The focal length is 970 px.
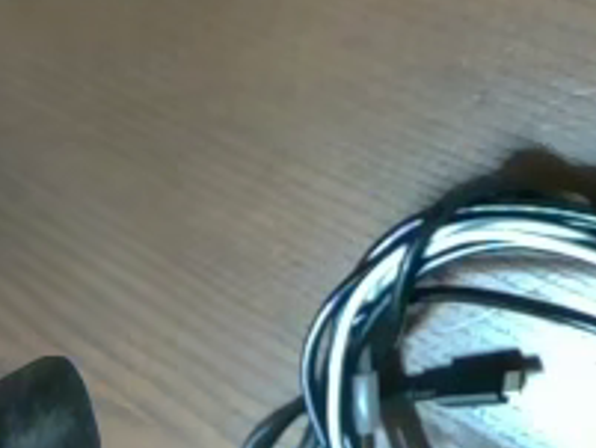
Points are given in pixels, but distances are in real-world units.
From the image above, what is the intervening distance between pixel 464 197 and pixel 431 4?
55 mm

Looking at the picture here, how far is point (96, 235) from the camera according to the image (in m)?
0.355

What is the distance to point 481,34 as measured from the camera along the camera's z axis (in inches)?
10.15

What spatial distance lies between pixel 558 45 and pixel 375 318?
0.088 meters

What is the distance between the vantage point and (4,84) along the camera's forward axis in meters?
0.370

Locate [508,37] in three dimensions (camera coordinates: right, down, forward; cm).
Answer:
(5.6, -5.0, 25.3)

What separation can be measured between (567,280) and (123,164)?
0.159 metres

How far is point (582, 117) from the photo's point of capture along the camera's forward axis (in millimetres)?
245

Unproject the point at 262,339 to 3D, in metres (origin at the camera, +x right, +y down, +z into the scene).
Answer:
(-0.009, 0.035, 0.320)

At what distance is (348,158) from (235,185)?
0.140 feet

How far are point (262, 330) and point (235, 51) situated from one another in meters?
0.087

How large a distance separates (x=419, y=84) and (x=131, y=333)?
140mm

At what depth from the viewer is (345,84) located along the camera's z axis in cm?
28.6

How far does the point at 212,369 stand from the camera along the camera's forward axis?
334mm

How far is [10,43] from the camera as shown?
36.5cm

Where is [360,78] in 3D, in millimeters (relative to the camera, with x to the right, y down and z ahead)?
(18, -42, 283)

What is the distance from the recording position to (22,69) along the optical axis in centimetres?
36.4

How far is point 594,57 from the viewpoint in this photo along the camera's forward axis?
240 mm
